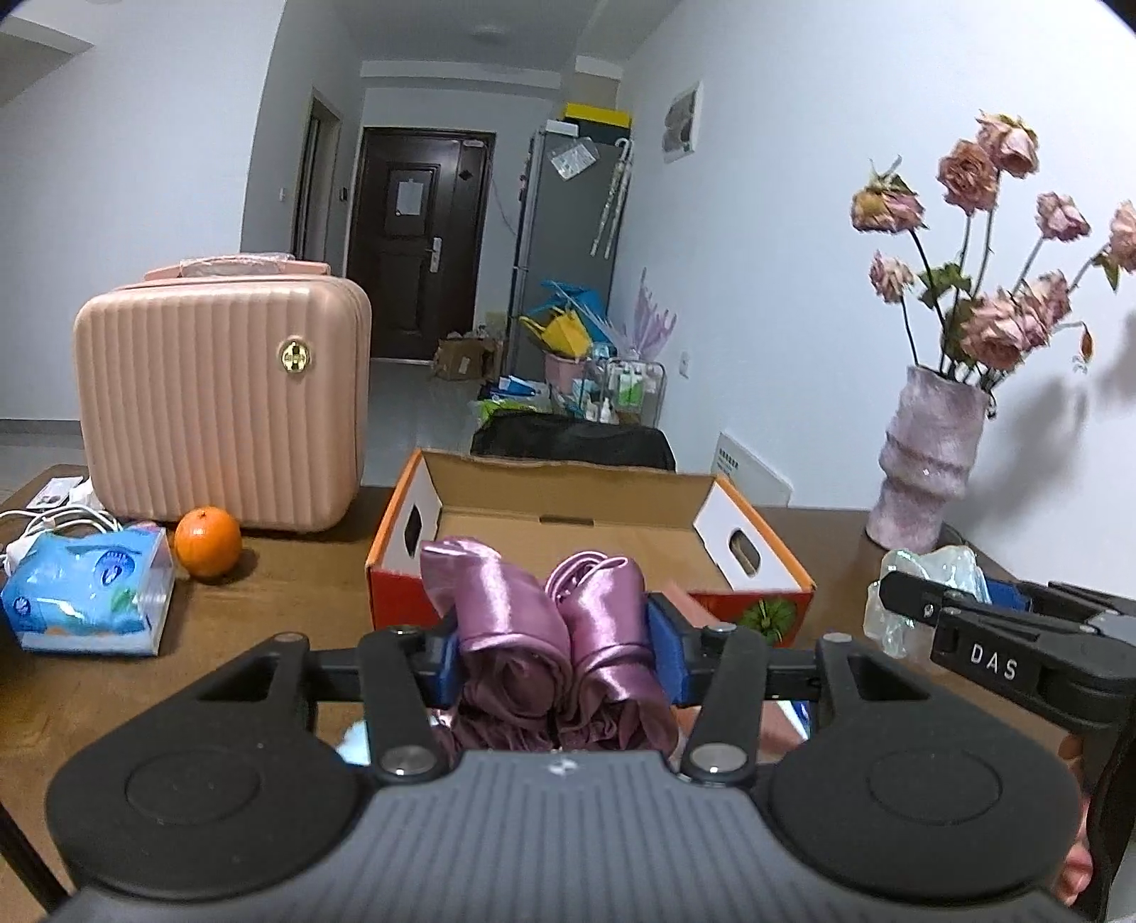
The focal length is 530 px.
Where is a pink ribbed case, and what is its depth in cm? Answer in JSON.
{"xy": [195, 412], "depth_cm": 38.5}
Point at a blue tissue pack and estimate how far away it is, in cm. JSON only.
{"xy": [116, 597], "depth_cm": 25.8}
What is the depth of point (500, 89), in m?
3.642
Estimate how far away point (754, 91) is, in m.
1.324
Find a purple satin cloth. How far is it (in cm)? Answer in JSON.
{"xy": [617, 706], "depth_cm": 11.6}
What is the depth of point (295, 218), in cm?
281.2
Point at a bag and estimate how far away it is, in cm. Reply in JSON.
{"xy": [515, 434], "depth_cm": 128.4}
